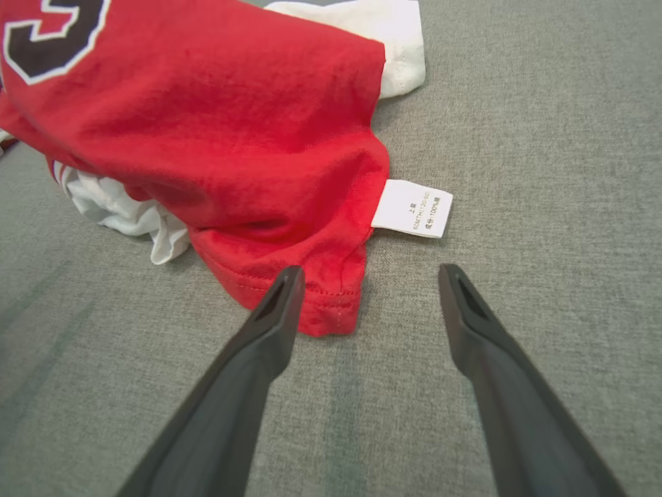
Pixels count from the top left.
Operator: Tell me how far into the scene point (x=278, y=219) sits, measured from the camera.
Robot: 14.8cm.
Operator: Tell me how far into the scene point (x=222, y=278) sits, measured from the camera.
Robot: 15.4cm.
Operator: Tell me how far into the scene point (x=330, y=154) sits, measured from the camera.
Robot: 15.4cm.
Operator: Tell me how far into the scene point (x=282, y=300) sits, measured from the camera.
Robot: 9.4cm.
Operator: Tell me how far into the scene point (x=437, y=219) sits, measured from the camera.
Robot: 14.0cm.
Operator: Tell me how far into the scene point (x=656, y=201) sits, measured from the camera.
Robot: 12.2cm.
